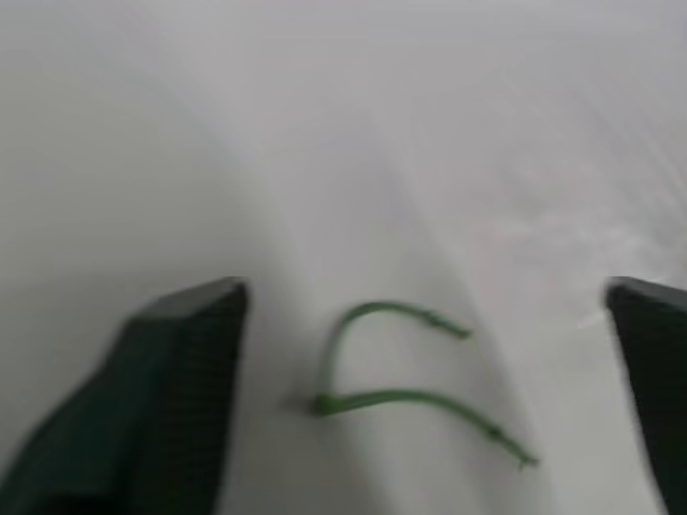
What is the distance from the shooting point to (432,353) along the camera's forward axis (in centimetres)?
13.6

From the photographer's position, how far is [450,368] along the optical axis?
137 mm

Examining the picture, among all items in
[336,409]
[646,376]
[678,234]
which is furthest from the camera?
[678,234]

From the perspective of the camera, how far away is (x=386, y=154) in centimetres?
16.5

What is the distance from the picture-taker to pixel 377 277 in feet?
0.459

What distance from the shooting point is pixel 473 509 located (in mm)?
123

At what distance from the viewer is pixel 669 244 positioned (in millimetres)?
226

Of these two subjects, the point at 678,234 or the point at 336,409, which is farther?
the point at 678,234

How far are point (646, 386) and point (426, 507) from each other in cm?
4.9

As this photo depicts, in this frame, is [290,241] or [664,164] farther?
[664,164]

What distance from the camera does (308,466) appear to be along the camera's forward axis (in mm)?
109

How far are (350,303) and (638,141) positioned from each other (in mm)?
180

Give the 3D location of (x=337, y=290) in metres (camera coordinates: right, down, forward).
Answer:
(-0.001, 0.007, 0.132)

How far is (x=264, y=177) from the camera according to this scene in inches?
5.45

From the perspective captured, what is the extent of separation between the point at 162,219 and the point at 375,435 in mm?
56

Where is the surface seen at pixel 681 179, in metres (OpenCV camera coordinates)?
(0.138, -0.032, 0.257)

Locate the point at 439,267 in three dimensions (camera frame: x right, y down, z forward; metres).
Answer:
(0.023, 0.002, 0.152)

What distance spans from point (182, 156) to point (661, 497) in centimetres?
10.2

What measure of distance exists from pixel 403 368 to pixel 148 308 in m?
0.063

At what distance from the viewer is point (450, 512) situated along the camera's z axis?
0.393 feet

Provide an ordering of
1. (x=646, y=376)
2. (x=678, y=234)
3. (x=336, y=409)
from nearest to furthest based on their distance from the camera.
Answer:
(x=646, y=376) < (x=336, y=409) < (x=678, y=234)

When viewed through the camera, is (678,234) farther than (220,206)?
Yes

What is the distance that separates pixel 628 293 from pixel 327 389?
0.055 m
